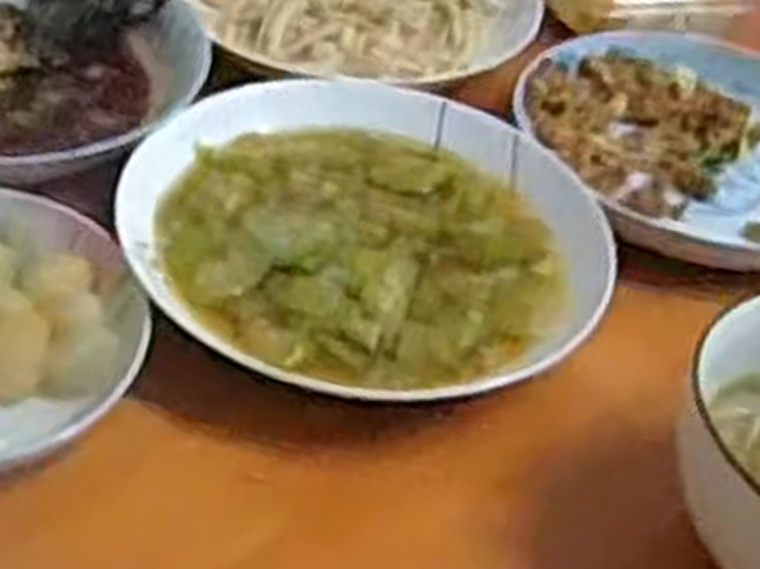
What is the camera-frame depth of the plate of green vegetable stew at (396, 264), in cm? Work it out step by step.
Edge pixels: (117, 184), (609, 308)
Real size across the view ≈ 22.0 cm
Size in the image = √((609 − 117)² + (308 − 184)²) = 507 px
Focal length ≈ 1400 px
Distance from the camera = focal length × real size ÷ size in the image = 1400 × 22.0 ÷ 507 = 60.7 cm
